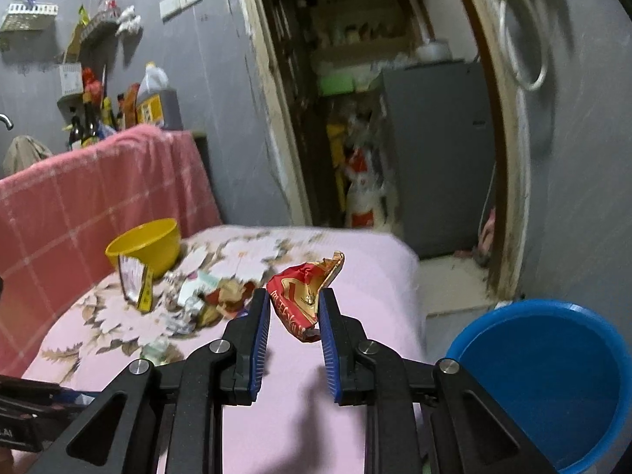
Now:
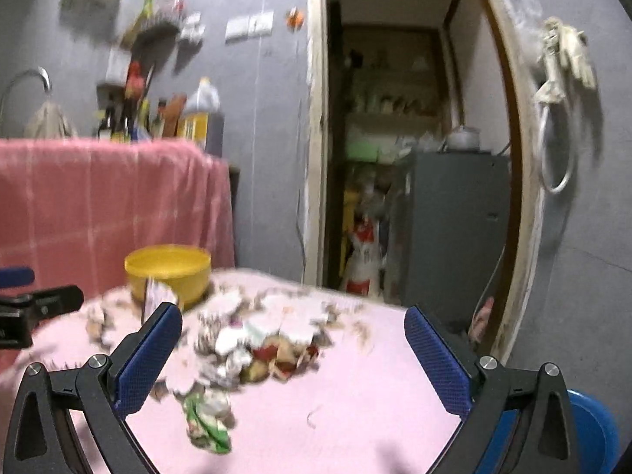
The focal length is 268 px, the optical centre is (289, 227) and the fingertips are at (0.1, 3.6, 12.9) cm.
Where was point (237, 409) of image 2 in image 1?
[187, 350]
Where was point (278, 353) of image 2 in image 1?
[220, 294]
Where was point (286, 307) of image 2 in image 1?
[242, 252]
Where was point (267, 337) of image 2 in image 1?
[220, 282]
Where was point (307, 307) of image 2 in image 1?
[261, 247]
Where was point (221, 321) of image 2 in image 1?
[188, 278]
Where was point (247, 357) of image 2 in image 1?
[199, 304]
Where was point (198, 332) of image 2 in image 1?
[166, 292]
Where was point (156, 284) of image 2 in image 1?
[127, 260]
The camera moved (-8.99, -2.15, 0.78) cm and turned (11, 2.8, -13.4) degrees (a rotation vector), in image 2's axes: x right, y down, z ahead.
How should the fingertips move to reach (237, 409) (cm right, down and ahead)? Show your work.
Same point in image 1: (187, 350)
Lens distortion: too large to triangulate
Depth by eye ≈ 17.7 cm
Right of the camera ≈ -4.2 cm
Down from the camera ≈ 14.8 cm
Offset = (right, down, depth) − fingertips = (-4.2, 14.8, 17.7) − (0.1, 3.6, 12.9) = (-4.3, 11.2, 4.8) cm
Would closing now pinch that exact spot? no
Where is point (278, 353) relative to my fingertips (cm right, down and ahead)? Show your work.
Same point in image 1: (220, 294)
Lens distortion: small
With the camera's turn undone = (220, 294) rotated by (-11, -2.8, 13.4) degrees = (180, 332)
Parallax in x = 180 − 278 = -98 px
Pixels from centre = 180 − 289 = -109 px
Depth = (focal length × move right − pixels from centre × move ahead) / parallax = (268 × (-8.99) − (-109) × 0.78) / (-98) = (-2409.32 − (-85.02)) / (-98) = -2324.3 / (-98) = 23.7 cm
Right of the camera ≈ -1.1 cm
Down from the camera ≈ 12.1 cm
Offset = (right, down, depth) − fingertips = (-1.1, 12.1, 23.7) − (0.1, 3.6, 12.9) = (-1.2, 8.5, 10.8) cm
Would closing now pinch that exact spot? no
